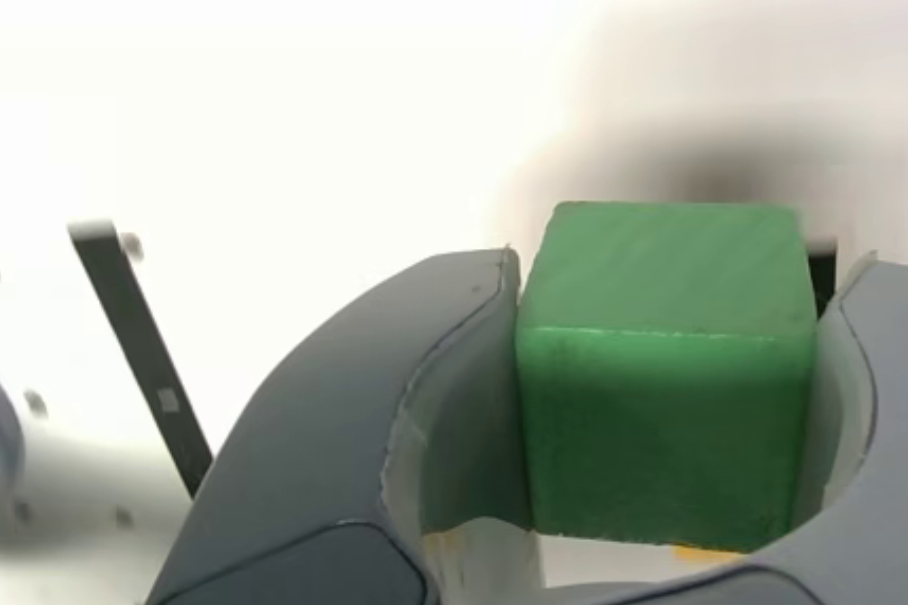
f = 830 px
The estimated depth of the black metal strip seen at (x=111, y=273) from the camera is 327 millimetres.
